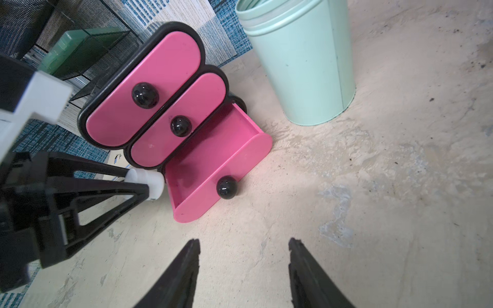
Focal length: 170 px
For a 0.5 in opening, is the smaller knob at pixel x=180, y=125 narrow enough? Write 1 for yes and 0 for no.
0
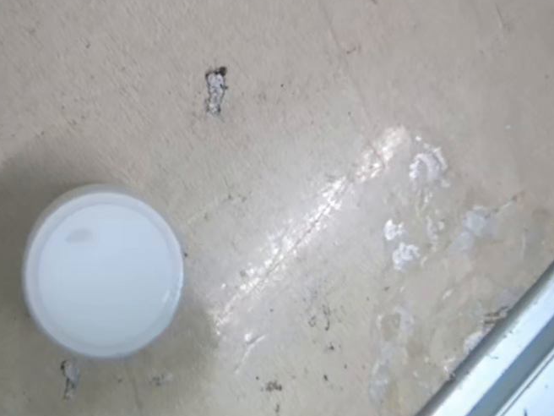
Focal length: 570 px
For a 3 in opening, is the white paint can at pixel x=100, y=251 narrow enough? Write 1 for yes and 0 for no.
1
